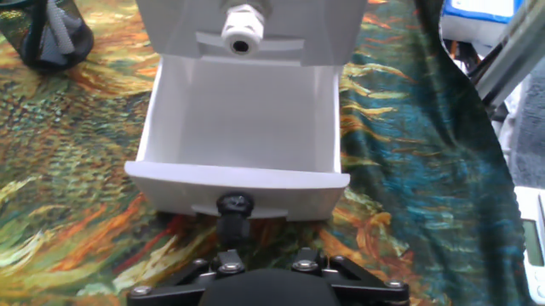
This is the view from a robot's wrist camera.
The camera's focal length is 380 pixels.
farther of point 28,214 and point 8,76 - point 8,76
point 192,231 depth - 35.6 centimetres
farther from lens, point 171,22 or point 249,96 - point 249,96
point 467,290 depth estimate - 34.0 centimetres
